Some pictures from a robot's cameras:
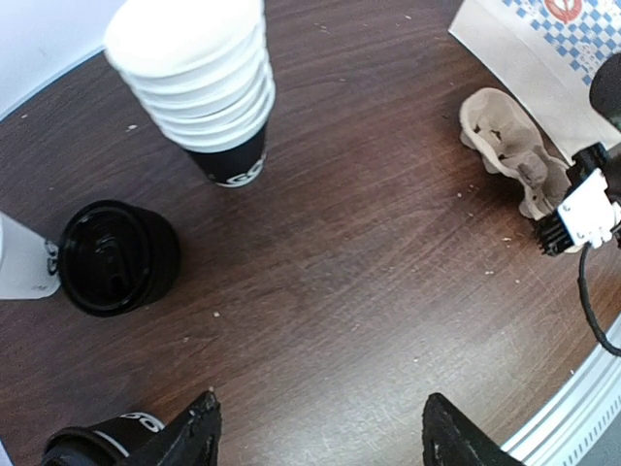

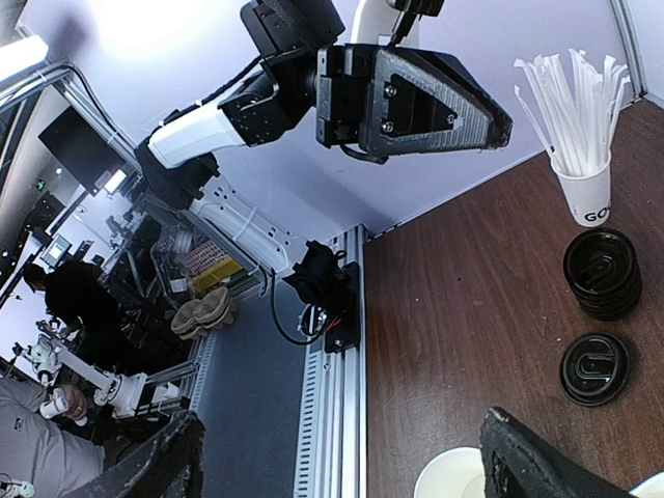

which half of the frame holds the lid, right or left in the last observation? right
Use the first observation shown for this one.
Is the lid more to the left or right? left
